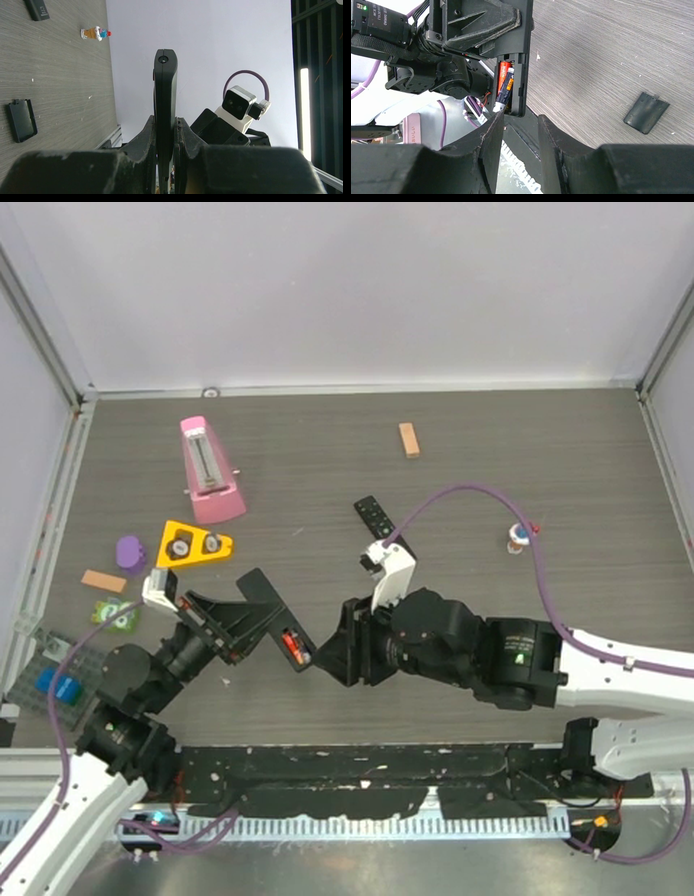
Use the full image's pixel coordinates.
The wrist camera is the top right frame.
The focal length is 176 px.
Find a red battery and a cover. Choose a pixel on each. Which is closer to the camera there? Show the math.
Red battery: pixel (503, 69), depth ≈ 16.2 cm
Cover: pixel (646, 111), depth ≈ 26.3 cm
Compare the depths: 16.2 < 26.3
Closer: red battery
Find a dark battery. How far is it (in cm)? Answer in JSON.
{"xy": [504, 92], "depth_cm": 15.6}
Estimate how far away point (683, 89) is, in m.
0.245
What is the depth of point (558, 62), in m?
0.358
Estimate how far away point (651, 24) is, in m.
0.274
